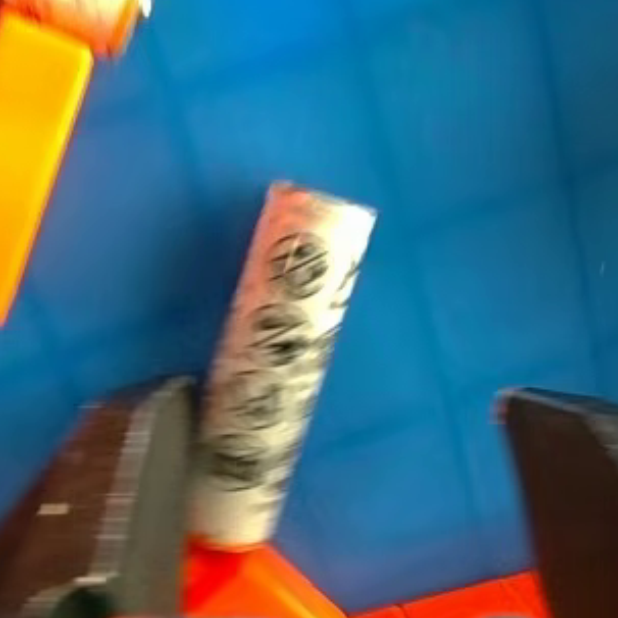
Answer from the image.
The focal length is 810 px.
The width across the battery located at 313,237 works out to 0.014 metres.
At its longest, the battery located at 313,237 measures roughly 0.050 metres.
